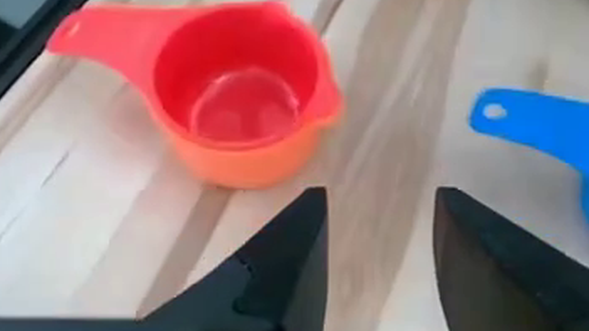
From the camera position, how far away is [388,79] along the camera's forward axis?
1.017 ft

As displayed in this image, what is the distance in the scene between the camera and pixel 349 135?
29.4 centimetres

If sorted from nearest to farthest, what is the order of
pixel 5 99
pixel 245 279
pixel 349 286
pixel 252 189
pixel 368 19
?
pixel 245 279 < pixel 349 286 < pixel 252 189 < pixel 5 99 < pixel 368 19

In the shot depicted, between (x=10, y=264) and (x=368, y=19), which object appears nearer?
(x=10, y=264)

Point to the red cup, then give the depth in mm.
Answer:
[227,108], 288 mm

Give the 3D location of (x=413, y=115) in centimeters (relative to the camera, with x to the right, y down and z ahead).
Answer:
(6.7, -2.8, 30.0)

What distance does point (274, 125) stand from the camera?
285mm

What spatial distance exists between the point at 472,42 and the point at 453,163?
8.6 cm

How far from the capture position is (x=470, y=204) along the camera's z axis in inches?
3.77

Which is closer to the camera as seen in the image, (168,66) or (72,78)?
(168,66)

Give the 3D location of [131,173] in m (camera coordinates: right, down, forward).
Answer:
(-0.082, 0.004, 0.284)

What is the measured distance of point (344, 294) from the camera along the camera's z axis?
0.257 meters

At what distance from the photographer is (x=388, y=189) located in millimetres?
280

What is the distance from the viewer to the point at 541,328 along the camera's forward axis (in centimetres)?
6.1

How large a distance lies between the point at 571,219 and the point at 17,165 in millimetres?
284

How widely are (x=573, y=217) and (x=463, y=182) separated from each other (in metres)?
0.058

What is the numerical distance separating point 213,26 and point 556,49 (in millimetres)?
209

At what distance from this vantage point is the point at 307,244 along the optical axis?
0.262 feet
